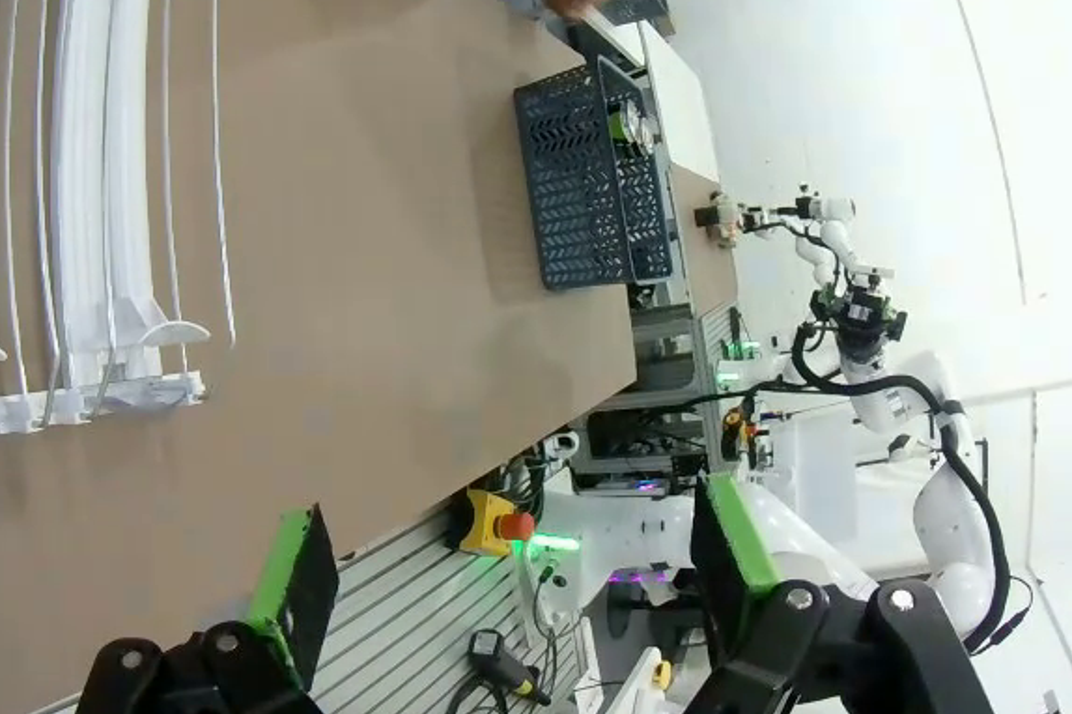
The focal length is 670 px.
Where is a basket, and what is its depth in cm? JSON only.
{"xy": [596, 193], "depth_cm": 83.5}
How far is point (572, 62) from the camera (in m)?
1.110
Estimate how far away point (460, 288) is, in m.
0.695
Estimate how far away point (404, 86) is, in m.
0.644
